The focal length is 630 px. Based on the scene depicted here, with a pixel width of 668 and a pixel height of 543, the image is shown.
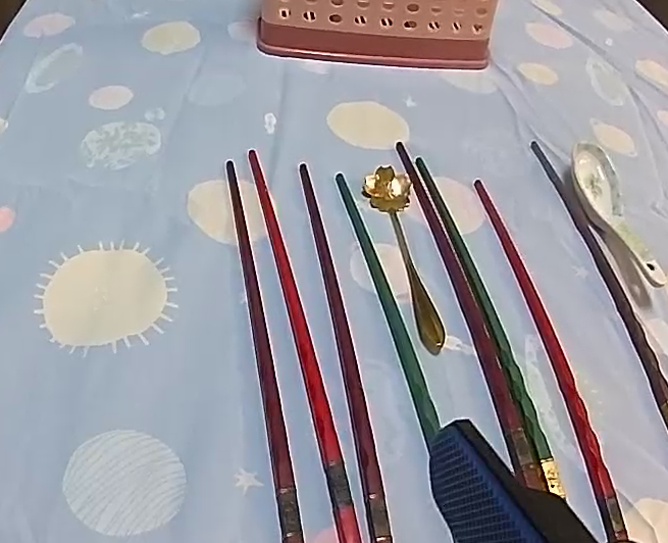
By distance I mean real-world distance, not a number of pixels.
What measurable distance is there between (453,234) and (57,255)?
0.695 ft

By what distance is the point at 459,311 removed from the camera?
31.0 cm

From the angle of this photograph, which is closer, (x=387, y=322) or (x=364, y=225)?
(x=387, y=322)

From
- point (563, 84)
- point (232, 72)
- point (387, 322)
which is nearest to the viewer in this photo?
point (387, 322)

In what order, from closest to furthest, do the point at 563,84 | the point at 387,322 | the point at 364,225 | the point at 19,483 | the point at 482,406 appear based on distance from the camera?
the point at 19,483 < the point at 482,406 < the point at 387,322 < the point at 364,225 < the point at 563,84

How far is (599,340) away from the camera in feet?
1.01

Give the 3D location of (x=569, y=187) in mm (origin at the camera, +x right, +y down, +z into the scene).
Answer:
(156, -52, 388)

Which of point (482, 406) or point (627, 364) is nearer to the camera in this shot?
point (482, 406)

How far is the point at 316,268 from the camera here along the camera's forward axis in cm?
31.7

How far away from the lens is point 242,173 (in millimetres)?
358

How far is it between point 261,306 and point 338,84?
20.7 centimetres

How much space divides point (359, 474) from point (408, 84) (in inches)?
11.66

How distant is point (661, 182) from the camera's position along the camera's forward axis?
40.8 centimetres

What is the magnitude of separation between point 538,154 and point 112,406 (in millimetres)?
310

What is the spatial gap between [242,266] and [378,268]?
0.07 meters

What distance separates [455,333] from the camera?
0.986 ft

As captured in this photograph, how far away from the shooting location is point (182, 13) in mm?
489

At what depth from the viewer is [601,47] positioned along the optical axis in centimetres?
54.1

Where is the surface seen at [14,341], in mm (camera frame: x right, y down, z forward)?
(-146, 34, 263)

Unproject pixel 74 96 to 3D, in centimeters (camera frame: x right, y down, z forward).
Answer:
(-17.6, -12.2, 39.5)

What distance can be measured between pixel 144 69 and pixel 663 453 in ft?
1.35

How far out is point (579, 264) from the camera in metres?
0.34
